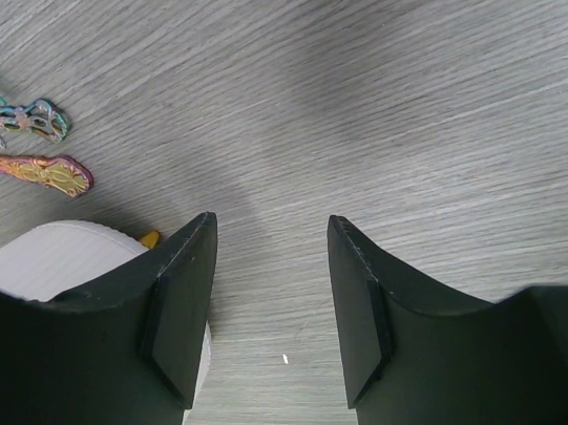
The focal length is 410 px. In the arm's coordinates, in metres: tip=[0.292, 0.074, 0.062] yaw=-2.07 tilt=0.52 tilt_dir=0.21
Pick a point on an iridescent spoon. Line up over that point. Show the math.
Iridescent spoon: at (62, 173)
Where the gripper would land: (309, 165)
Error right in the image ~ -0.148 m
Error up in the image ~ -0.029 m
Image right, in the arm's axes = (cos(yaw), sin(yaw)) = (cos(-2.07), sin(-2.07)) = (-0.479, -0.878)
Image up, in the arm's axes = (-sin(yaw), cos(yaw)) = (0.878, -0.479)
Move = error right * image right + error up * image up = -0.148 * (-0.479, -0.878) + (-0.029) * (0.878, -0.479) = (0.045, 0.144) m
Goal = tip + move = (0.292, 0.074) + (0.045, 0.144) = (0.337, 0.218) m
Length of the move = sqrt(0.045**2 + 0.144**2) = 0.151 m
Lined up already (within 0.02 m)? 0.151 >= 0.02, so no
